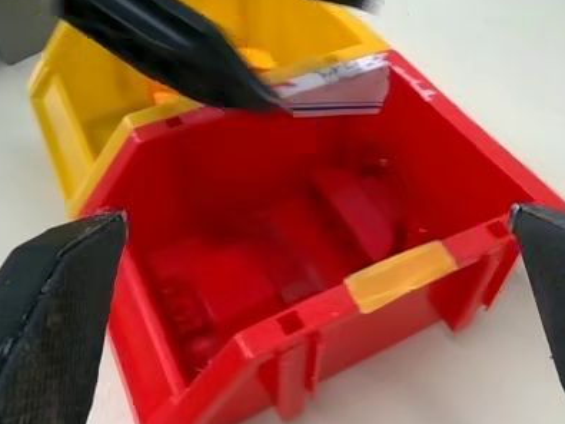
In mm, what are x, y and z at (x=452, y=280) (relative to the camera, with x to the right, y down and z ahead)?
(69, 28, 234)

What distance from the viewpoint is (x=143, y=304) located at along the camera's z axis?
212 mm

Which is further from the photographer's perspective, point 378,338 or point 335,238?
point 335,238

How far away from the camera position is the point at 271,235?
285mm

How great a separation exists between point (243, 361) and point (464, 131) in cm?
14.1

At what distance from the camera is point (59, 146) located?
29.2 cm

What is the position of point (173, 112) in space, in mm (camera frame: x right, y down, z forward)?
(-47, -43, 239)

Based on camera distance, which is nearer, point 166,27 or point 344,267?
point 166,27

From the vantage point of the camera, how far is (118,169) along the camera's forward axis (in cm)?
23.4

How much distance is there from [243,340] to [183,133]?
0.330 feet

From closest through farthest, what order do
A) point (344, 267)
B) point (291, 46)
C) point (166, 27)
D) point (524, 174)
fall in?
point (166, 27) → point (524, 174) → point (344, 267) → point (291, 46)

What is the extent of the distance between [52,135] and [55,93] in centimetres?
2.6

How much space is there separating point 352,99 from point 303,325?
134 mm

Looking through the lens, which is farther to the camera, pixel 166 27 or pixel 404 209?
pixel 404 209

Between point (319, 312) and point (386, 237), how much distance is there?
10.4cm

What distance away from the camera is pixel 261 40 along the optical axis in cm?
36.2

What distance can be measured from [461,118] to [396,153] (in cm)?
4.6

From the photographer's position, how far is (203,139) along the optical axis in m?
0.244

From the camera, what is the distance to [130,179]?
0.238 meters

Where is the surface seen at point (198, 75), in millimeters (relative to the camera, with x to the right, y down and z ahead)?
(-24, -40, 160)

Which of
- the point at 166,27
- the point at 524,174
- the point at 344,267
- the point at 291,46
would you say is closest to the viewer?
the point at 166,27

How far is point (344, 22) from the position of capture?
0.959ft

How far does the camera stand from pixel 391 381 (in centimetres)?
25.2
